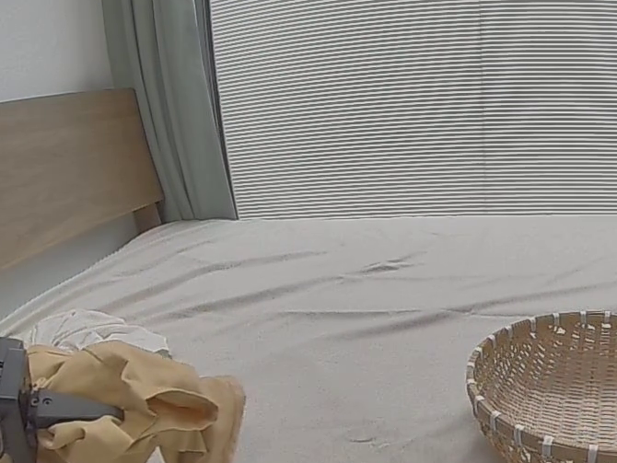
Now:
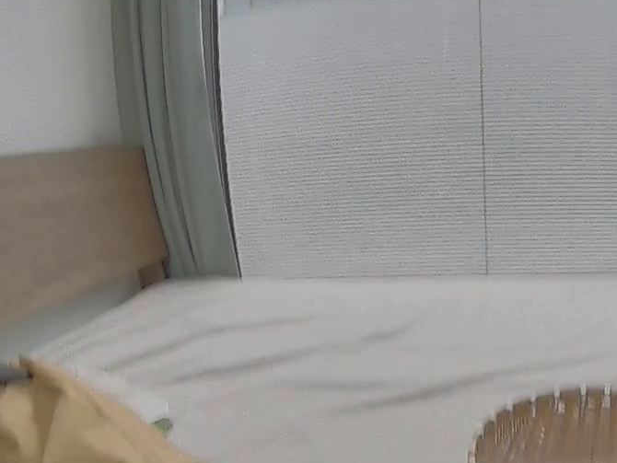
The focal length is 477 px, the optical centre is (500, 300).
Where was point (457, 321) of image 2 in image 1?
[455, 256]
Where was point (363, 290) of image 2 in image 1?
[361, 229]
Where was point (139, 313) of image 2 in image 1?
[136, 257]
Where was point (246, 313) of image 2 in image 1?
[243, 251]
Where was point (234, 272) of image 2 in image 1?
[230, 213]
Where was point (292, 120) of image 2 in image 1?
[287, 60]
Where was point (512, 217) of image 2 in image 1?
[511, 157]
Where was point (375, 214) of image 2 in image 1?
[372, 155]
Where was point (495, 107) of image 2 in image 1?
[495, 45]
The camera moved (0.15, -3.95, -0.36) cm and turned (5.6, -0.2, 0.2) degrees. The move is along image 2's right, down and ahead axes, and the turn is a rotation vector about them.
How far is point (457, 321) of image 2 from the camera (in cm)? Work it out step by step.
Same point in image 1: (455, 256)
Lens distortion: small
Corrected for the turn = (455, 256) rotated by (-5.6, 0.2, -0.2) degrees = (457, 303)
Disparity in y = 303 - 321 = -18 px
Pixels from centre = 303 - 300 = 3 px
Depth = (focal length * move down - pixels from centre * move ahead) / disparity = (477 * (-3.95) - 3 * (-0.36)) / (-18) = (-1884.15 - (-1.08)) / (-18) = -1883.07 / (-18) = 104.6 cm
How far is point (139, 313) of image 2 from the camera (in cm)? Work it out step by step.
Same point in image 1: (136, 257)
Lens distortion: too large to triangulate
Estimated depth ≈ 113.8 cm
